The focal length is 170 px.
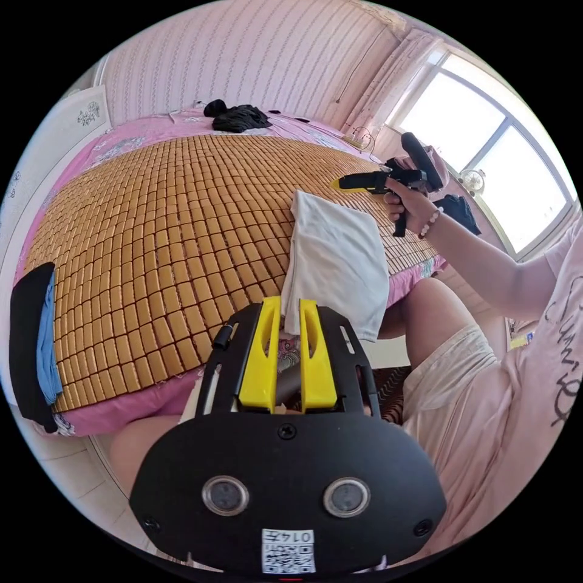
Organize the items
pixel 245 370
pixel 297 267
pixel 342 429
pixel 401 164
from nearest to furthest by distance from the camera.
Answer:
pixel 342 429 < pixel 245 370 < pixel 297 267 < pixel 401 164

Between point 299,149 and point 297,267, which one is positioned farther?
point 299,149

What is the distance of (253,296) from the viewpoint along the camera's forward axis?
27.0 centimetres

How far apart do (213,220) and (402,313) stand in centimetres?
60.8

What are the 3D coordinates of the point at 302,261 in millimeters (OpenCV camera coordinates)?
(15, -67, 323)

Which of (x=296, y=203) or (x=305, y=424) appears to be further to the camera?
(x=296, y=203)

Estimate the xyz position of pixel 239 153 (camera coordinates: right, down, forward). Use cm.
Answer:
(-20.1, -52.0, 47.5)

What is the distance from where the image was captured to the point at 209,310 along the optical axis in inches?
9.39

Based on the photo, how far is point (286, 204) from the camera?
0.40m

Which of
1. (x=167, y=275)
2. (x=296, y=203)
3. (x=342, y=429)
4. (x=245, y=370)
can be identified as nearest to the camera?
(x=342, y=429)

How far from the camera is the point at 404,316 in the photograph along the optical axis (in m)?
0.50

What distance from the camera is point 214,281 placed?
0.26 metres

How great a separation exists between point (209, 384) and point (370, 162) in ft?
5.09

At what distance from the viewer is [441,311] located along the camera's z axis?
1.162 ft

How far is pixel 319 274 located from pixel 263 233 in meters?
0.14

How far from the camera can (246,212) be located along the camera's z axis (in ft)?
1.13

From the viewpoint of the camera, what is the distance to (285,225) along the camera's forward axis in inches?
14.42

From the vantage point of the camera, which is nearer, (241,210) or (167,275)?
(167,275)

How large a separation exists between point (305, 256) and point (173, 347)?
275 millimetres

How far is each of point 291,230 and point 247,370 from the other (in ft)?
1.13

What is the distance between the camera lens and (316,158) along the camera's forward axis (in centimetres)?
65.5

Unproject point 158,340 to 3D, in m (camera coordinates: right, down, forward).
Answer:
(-0.197, 0.063, 0.196)

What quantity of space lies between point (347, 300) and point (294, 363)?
0.15 metres
